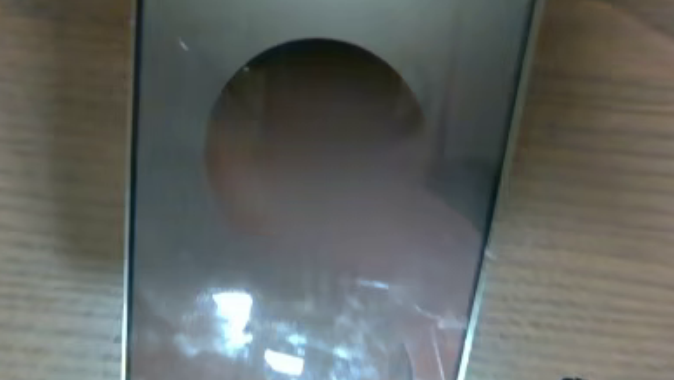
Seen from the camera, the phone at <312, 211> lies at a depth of 12 centimetres.
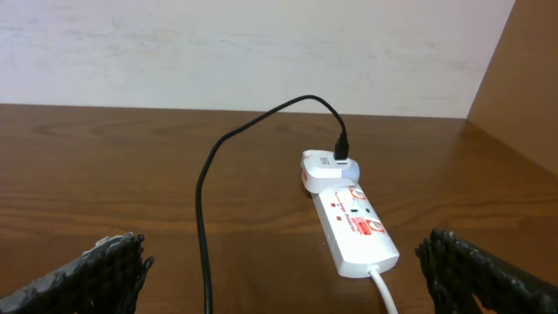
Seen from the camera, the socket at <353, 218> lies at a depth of 31 centimetres.
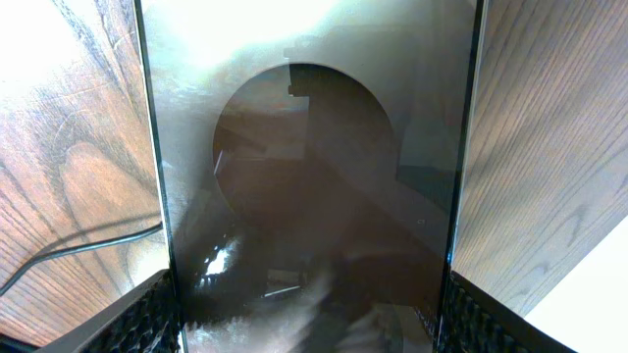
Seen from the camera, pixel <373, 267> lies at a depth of 9 centimetres.
